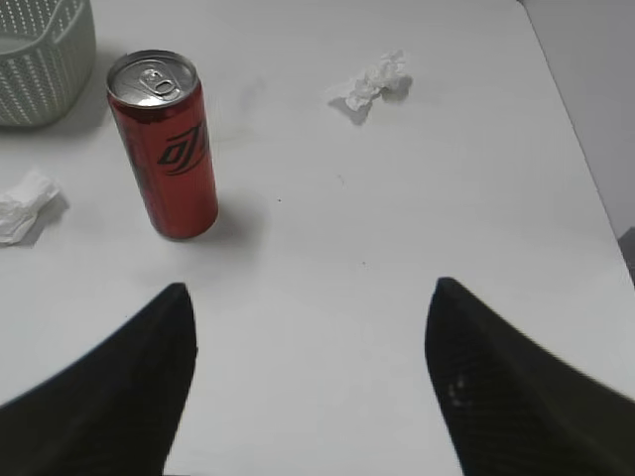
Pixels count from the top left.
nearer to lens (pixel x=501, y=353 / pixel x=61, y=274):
Pixel x=501, y=353
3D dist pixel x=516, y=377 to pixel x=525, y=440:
0.9cm
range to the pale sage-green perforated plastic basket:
40.7cm
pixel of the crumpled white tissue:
x=25, y=203
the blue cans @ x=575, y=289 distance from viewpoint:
Not visible
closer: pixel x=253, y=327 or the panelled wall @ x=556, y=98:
Panelled wall not found
